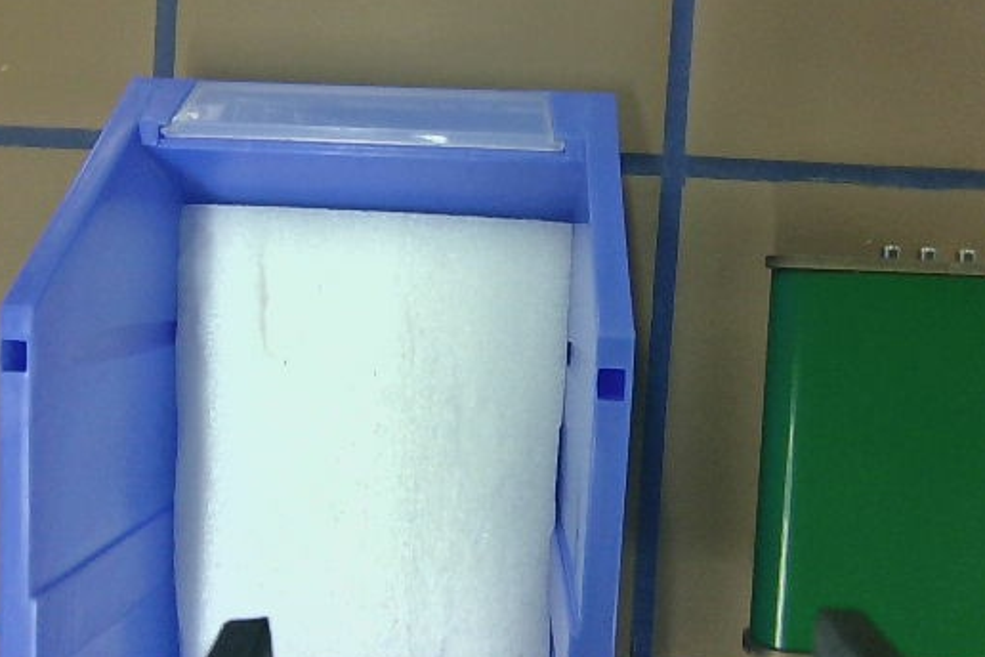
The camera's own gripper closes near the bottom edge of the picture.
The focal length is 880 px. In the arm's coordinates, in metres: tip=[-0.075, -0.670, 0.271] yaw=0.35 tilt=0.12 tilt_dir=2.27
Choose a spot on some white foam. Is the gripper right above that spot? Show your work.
White foam: at (371, 358)
Where the gripper would land: (522, 448)
Offset right in the image ~ -0.065 m
Offset up in the image ~ 0.041 m
Image right, in the arm's axes = (cos(yaw), sin(yaw)) = (cos(0.35), sin(0.35)) = (0.939, 0.343)
Image up, in the arm's axes = (-sin(yaw), cos(yaw)) = (-0.343, 0.939)
Move = offset right * image right + offset up * image up = -0.065 * (0.939, 0.343) + 0.041 * (-0.343, 0.939) = (-0.075, 0.016) m
New position = tip + move = (-0.075, -0.670) + (-0.075, 0.016) = (-0.150, -0.654) m
Length of the move = sqrt((-0.075)**2 + 0.016**2) = 0.077 m
Lined up (within 0.02 m)? 0.077 >= 0.02, so no
